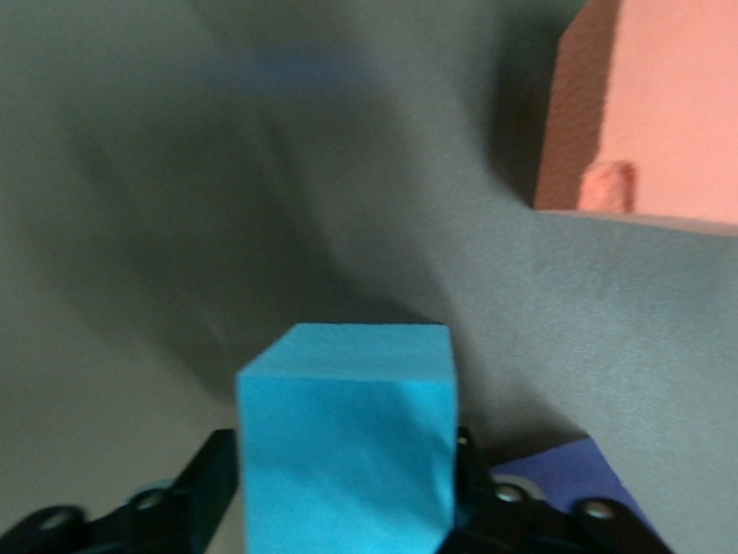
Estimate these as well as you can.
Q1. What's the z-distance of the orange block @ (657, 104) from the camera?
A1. 9.9 centimeters

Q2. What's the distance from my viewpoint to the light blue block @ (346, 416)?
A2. 11.2 centimeters

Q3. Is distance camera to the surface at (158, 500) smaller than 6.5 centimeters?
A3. Nope

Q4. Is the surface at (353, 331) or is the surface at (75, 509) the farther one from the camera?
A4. The surface at (353, 331)

